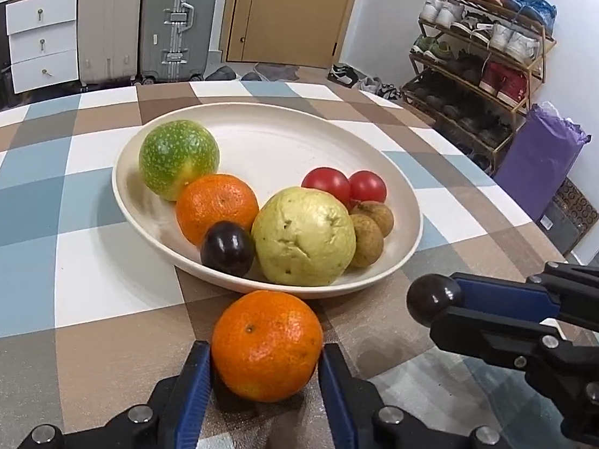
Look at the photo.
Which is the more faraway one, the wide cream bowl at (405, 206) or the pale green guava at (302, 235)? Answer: The wide cream bowl is the farther one.
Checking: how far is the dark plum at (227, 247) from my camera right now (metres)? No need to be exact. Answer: I'd estimate 0.16 m.
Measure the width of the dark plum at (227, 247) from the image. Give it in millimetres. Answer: Looks like 26 mm.
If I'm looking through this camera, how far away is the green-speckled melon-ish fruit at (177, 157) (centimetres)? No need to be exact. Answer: It's about 19 cm away.
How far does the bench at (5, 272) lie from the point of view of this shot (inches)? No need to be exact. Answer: That's 6 in.
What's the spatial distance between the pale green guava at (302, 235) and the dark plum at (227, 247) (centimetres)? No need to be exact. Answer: Approximately 4 cm.
